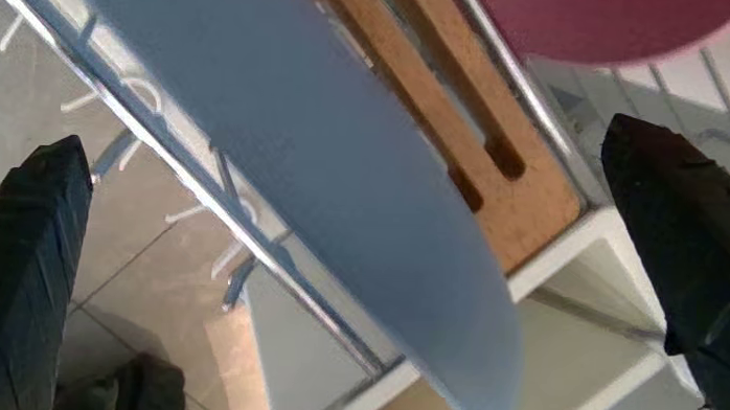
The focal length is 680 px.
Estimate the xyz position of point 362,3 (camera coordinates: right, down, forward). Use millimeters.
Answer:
(-2, -57, 191)

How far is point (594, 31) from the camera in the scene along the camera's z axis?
198mm

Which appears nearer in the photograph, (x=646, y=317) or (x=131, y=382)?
(x=646, y=317)

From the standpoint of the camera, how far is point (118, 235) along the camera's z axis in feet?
2.47

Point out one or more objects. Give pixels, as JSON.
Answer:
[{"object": "plate", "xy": [274, 77]}]

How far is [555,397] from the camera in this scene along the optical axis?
0.26 m

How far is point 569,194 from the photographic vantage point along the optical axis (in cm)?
22.9

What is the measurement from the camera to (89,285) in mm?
770

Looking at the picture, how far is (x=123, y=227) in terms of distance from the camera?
75.0cm

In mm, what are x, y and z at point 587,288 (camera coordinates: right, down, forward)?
(81, 31, 265)

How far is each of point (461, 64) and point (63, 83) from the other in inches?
23.07

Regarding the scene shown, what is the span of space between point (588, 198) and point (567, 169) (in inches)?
0.56

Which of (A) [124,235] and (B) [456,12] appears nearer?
(B) [456,12]

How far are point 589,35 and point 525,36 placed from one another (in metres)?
0.02

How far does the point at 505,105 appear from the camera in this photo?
8.31 inches

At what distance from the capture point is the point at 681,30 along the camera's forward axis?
180 mm

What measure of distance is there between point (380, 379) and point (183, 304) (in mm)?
630
